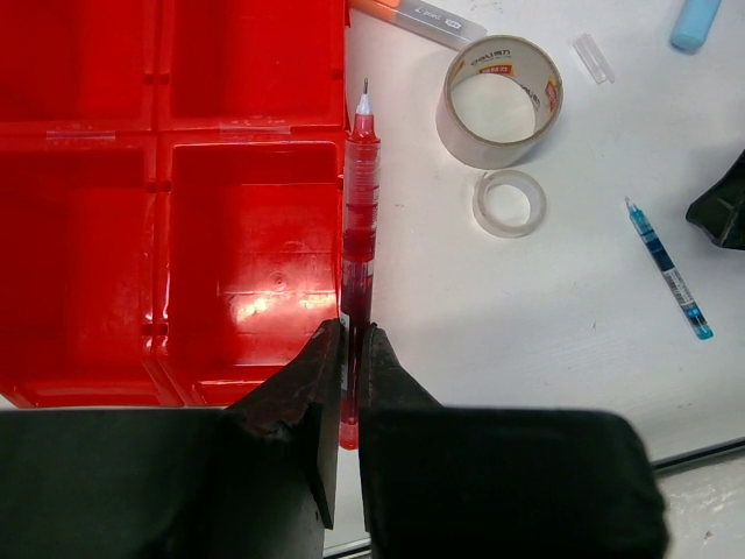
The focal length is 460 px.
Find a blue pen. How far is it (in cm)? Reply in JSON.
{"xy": [673, 280], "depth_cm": 35.0}
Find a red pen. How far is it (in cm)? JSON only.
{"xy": [363, 144], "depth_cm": 11.3}
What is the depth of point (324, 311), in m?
0.349
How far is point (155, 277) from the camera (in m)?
0.279
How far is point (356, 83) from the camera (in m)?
0.368
